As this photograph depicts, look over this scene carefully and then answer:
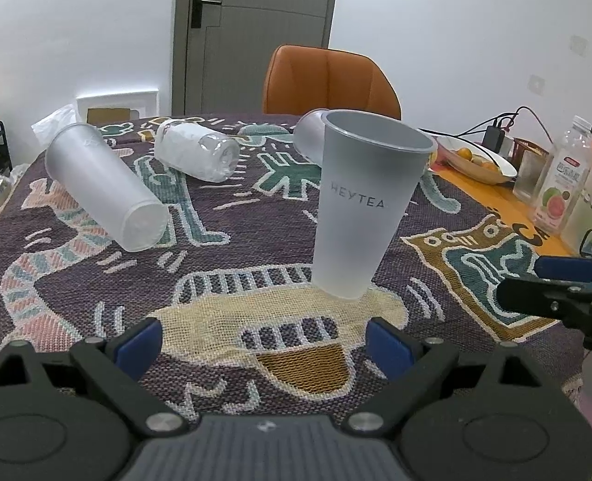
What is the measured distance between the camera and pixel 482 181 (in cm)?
63.2

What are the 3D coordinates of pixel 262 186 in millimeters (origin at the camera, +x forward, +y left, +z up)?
(436, 43, 69)

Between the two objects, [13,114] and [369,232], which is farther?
[13,114]

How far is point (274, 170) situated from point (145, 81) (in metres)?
1.460

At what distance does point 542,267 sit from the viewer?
22.3 cm

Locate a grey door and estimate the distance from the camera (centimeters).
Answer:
(255, 18), 153.6 centimeters

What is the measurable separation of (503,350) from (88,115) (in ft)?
6.217

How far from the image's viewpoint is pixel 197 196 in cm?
39.7

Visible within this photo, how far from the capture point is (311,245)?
0.355 m

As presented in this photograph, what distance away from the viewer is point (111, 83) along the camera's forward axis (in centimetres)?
144.8

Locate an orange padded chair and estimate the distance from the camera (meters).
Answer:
(330, 77), 0.979 meters

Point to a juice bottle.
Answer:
(564, 180)

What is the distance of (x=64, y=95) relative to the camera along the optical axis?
136.6 centimetres

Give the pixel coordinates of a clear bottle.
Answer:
[198, 153]

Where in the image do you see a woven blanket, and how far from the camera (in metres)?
(84, 295), 0.243 metres

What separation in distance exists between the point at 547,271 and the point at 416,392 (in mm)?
227

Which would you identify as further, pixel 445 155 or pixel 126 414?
pixel 445 155

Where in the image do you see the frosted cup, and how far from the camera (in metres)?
[366,203], 0.227 metres

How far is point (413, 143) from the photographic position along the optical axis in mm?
244

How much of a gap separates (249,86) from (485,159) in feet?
4.679

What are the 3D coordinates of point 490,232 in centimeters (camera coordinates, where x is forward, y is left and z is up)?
(42.0, -26.9, 1.1)

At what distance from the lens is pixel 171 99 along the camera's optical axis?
1.634m

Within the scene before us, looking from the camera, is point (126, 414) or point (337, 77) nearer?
point (126, 414)
